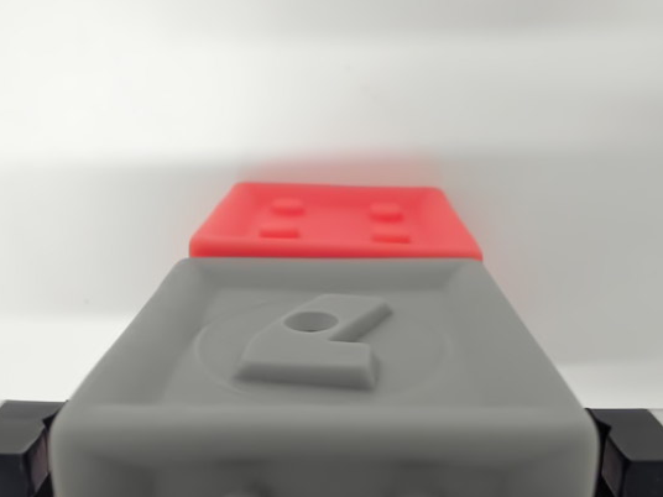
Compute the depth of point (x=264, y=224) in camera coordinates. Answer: 0.130m, roughly.
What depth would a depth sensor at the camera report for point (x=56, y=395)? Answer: Around 0.181m.
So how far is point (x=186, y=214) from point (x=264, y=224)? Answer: About 0.043m apart.
